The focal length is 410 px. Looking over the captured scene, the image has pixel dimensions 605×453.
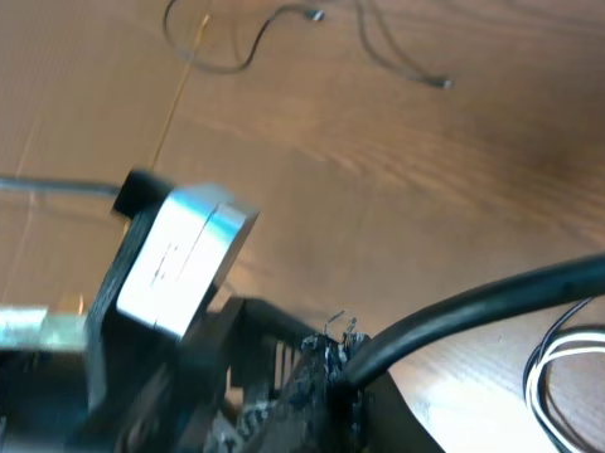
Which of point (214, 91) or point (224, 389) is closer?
point (224, 389)

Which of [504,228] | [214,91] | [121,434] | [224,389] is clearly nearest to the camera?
[121,434]

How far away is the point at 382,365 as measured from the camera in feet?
0.26

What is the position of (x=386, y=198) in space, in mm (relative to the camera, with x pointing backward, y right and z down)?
(-499, 104, -35)

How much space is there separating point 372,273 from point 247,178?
0.944 feet

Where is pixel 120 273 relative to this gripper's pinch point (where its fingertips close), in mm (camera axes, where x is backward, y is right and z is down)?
(-39, -64, -19)

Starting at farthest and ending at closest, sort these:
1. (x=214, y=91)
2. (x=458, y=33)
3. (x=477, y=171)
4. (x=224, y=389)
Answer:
(x=214, y=91) → (x=458, y=33) → (x=477, y=171) → (x=224, y=389)

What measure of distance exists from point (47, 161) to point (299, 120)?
0.47 meters

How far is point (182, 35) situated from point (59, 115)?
279mm

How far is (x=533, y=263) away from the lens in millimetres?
379

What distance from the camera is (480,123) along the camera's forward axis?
43.6 cm

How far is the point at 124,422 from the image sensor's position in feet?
0.43

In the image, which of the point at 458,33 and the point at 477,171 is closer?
the point at 477,171

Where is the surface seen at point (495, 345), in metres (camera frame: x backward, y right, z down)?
(-0.389, 0.191, 0.117)

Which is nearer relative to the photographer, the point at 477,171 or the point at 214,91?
the point at 477,171

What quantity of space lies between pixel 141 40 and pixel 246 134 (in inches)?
11.74

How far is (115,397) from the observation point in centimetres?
14.1

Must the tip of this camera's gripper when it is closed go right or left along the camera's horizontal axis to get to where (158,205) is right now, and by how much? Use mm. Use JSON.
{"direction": "left", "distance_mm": 55}

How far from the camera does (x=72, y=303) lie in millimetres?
873

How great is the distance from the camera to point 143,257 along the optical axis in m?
0.13

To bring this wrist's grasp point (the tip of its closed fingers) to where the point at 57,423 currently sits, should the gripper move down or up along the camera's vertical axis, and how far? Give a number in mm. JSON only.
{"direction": "down", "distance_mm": 32}

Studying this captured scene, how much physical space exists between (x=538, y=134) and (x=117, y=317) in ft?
1.36

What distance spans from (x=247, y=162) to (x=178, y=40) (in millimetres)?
344

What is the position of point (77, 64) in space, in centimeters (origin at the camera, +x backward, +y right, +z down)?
(-73.3, -38.9, -28.2)

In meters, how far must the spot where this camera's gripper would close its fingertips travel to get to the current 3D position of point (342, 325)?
0.43

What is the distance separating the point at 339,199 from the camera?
54.6 cm

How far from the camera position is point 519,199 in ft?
1.30
